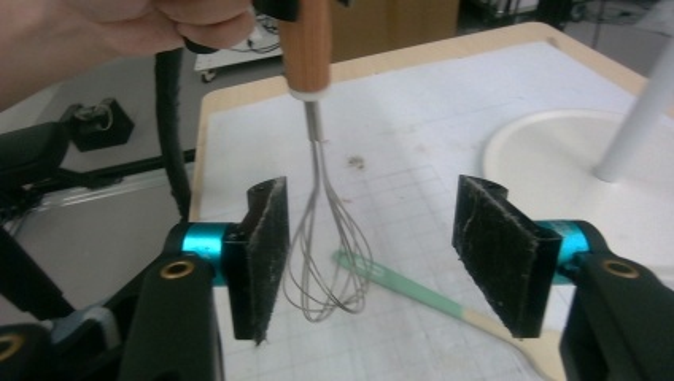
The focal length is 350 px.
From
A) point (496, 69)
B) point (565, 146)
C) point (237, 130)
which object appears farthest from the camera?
point (496, 69)

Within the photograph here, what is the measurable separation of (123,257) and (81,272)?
132 millimetres

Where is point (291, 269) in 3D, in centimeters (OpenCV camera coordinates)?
(-3.8, 6.6, 29.1)

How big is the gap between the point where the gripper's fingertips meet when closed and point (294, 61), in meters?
0.05

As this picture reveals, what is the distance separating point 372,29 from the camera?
180.5 cm

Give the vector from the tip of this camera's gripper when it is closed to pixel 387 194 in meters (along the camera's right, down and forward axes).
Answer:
(0.040, -0.005, 0.224)

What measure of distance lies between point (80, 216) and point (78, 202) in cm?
9.2

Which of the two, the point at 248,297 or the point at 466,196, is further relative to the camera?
the point at 466,196

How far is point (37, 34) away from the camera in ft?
0.66

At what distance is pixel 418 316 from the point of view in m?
0.25

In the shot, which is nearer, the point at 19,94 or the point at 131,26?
the point at 131,26

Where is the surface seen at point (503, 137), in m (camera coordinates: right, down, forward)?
(0.174, -0.056, 0.358)

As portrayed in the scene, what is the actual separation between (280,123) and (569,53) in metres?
0.42

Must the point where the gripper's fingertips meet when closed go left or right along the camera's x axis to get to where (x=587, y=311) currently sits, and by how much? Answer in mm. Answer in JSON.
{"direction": "right", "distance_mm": 38}

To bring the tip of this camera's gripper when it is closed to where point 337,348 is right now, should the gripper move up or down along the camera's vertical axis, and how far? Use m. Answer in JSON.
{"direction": "down", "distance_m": 0.102}

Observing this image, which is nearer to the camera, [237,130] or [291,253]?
[291,253]

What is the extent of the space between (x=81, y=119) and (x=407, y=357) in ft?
5.86

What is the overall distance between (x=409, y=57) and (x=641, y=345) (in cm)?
54.7

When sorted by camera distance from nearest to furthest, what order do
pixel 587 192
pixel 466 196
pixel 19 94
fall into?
pixel 466 196 → pixel 19 94 → pixel 587 192

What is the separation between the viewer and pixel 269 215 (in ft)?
0.29

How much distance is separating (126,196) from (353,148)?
1.29 meters

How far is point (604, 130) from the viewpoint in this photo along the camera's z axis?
346 mm

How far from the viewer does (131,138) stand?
5.488 feet

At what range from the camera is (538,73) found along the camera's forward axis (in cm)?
45.4

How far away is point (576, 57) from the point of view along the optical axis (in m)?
0.48

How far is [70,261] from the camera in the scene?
1.16m

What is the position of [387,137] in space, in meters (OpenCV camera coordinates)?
(0.058, -0.062, 0.398)
